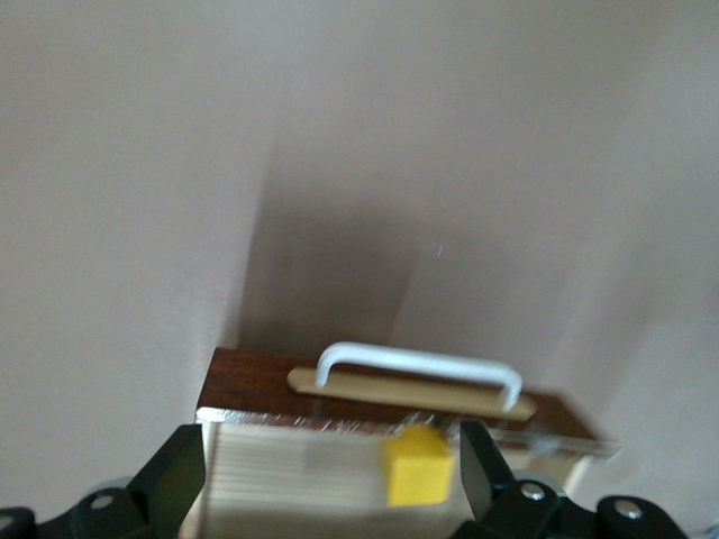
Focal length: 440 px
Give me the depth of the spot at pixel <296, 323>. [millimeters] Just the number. 470
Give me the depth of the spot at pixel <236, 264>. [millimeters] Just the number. 435
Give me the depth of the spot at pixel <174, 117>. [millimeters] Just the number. 375
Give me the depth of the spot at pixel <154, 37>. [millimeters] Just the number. 350
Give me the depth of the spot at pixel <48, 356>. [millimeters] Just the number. 443
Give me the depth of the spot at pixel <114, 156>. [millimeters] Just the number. 381
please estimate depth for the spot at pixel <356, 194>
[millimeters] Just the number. 424
